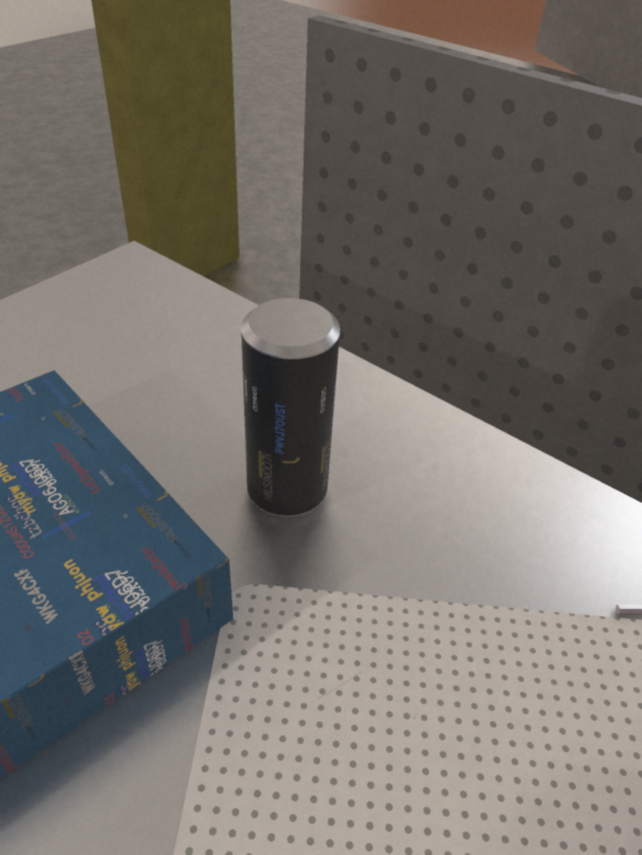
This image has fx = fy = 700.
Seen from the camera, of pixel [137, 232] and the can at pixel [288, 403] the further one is pixel [137, 232].
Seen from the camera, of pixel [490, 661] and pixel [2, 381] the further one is pixel [2, 381].
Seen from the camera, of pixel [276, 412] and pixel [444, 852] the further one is pixel [276, 412].
